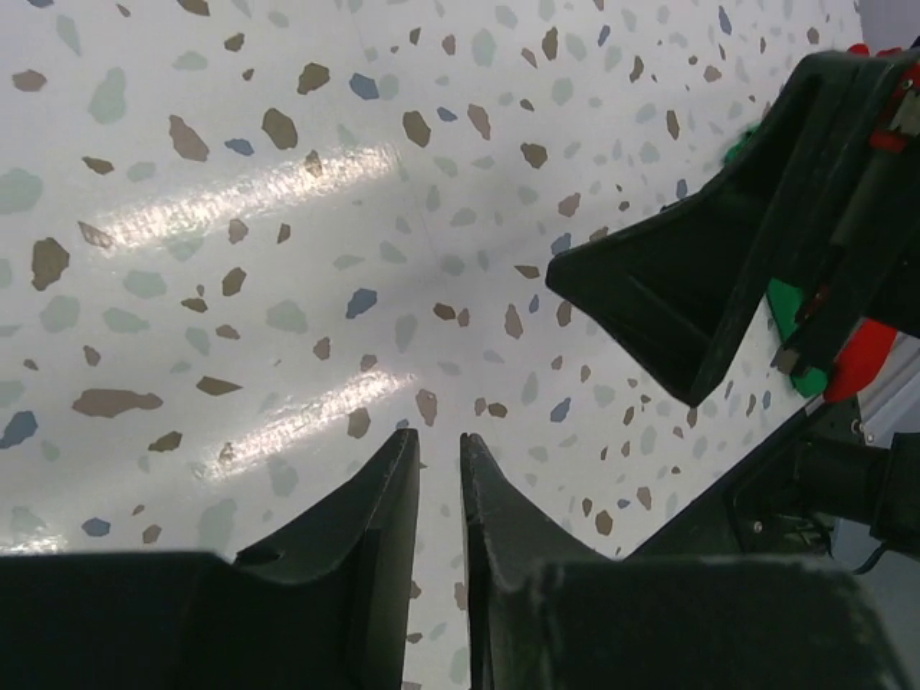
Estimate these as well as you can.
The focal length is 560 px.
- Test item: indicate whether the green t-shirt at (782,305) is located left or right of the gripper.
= right
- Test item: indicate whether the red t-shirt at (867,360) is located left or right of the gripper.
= right
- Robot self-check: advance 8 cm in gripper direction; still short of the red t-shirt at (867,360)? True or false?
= True
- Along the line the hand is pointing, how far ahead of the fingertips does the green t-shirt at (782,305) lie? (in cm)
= 24.7
